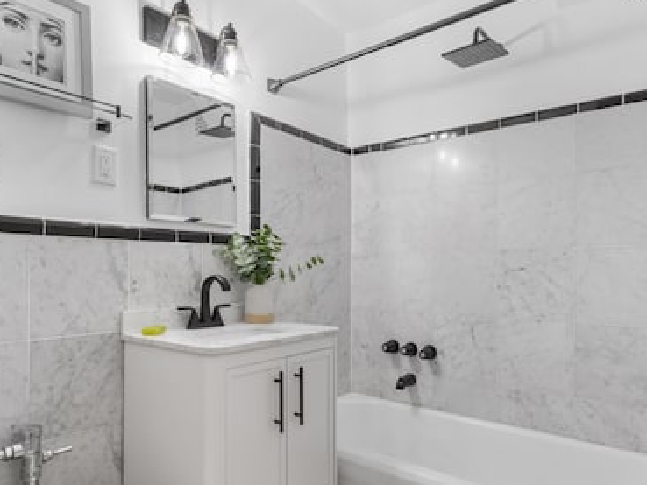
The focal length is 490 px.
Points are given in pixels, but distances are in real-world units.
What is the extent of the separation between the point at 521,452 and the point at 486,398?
11.0 inches

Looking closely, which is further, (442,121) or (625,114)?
(442,121)

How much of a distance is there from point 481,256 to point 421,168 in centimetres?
58

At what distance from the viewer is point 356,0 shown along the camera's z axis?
267cm

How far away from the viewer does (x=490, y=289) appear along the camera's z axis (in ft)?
7.85

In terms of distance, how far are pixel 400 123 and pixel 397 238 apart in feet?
2.10

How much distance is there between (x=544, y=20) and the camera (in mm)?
2341

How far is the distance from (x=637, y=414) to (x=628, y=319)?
1.25ft

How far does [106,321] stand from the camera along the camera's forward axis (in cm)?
165

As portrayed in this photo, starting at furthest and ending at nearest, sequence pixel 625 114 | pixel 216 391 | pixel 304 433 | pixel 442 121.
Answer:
pixel 442 121 > pixel 625 114 > pixel 304 433 > pixel 216 391

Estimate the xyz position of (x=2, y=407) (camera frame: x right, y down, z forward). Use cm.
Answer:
(-94, 48, 138)

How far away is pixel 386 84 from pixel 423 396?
174 cm

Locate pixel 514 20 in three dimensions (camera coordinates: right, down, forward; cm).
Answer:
(90, -105, 241)

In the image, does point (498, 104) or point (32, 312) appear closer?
point (32, 312)

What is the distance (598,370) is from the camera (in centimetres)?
209

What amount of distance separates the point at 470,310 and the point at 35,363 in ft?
6.20

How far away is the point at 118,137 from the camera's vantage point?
1.77 metres

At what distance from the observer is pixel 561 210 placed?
2220mm

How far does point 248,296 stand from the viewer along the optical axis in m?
2.11

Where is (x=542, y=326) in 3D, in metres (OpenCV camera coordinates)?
(0.99, 0.39, 2.23)

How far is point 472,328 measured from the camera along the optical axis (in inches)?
95.7

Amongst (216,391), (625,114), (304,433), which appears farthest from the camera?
(625,114)

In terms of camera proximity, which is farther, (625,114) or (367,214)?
(367,214)
